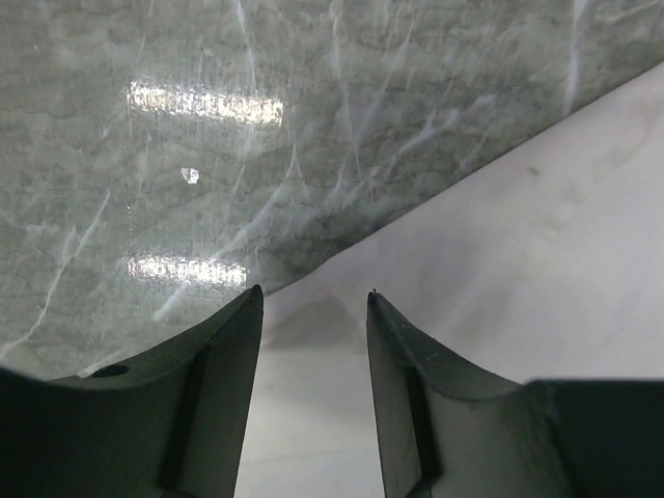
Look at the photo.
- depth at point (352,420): 19 cm.
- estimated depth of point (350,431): 20 cm.
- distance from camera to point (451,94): 15 cm.
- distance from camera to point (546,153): 16 cm.
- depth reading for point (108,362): 18 cm.
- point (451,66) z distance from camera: 15 cm.
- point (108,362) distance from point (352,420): 12 cm.
